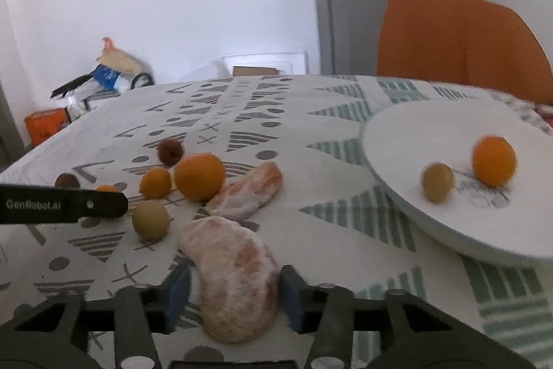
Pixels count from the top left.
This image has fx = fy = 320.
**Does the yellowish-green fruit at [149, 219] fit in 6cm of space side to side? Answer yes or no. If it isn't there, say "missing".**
yes

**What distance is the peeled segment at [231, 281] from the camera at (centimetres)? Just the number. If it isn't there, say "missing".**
13

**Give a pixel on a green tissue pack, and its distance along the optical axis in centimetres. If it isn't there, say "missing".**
missing

